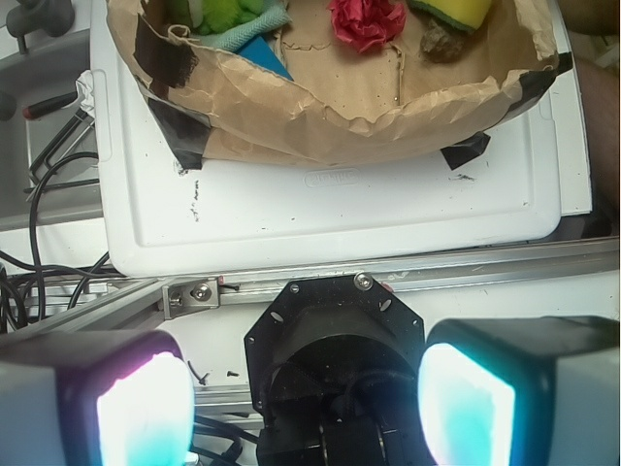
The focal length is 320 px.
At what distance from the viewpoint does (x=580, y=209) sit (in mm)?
284

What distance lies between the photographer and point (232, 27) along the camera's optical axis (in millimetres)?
265

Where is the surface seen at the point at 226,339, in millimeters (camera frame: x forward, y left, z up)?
(328, 71, -105)

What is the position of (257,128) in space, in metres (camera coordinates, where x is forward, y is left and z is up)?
(0.181, 0.021, 0.061)

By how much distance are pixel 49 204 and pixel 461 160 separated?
1.489 ft

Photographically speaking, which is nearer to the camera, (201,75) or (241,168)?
(201,75)

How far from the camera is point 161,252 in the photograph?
0.314 meters

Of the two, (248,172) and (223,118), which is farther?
(248,172)

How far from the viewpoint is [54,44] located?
1.172ft

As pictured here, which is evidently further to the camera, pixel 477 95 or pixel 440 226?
pixel 440 226

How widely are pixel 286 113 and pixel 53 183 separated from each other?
354 mm

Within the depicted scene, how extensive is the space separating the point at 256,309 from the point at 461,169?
0.780 feet

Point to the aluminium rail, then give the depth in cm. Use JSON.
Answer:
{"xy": [262, 290], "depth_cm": 31.2}

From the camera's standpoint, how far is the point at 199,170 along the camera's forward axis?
1.015ft

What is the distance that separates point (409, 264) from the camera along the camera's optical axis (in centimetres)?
29.8

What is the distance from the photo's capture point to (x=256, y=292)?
312 mm

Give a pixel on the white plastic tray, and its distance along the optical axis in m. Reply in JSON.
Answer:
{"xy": [339, 209], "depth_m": 0.300}

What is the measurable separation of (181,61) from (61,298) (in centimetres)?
32.0

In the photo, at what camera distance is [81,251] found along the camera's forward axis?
0.352m
